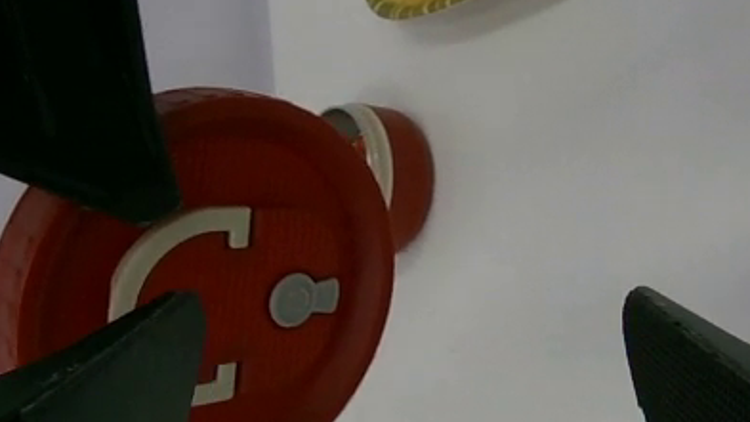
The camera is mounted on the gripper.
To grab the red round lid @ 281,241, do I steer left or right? left
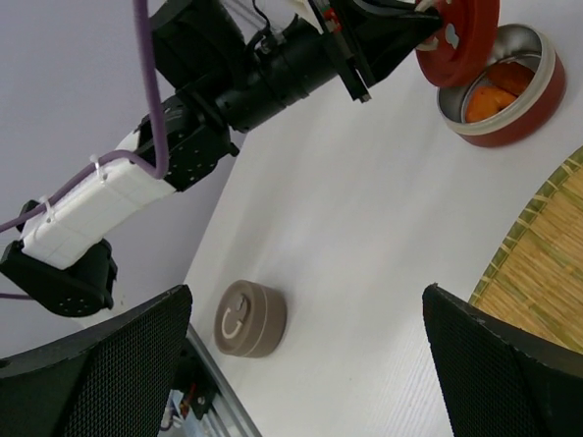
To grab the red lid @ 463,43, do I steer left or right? right
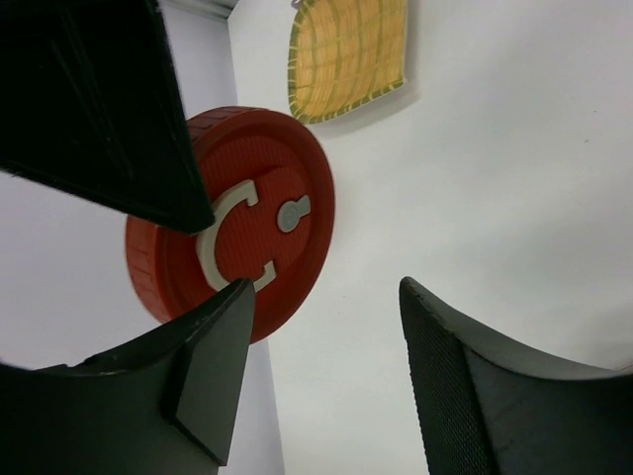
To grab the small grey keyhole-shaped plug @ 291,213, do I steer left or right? left
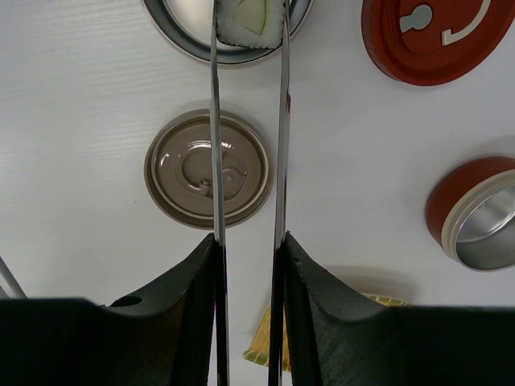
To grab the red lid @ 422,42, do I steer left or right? right
